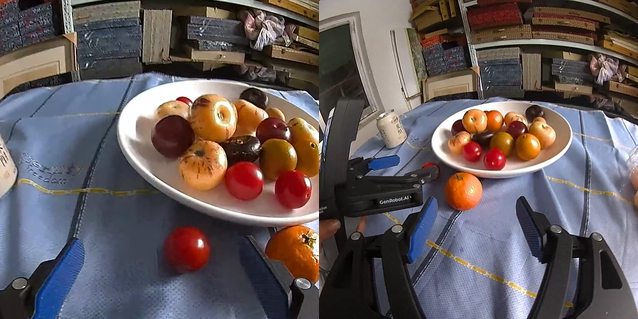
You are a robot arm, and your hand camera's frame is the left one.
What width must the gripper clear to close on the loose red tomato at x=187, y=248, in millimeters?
29 mm
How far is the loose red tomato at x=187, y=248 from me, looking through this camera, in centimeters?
12.1 cm
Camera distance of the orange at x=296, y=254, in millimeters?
103 mm
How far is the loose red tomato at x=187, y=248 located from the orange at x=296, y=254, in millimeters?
67 mm
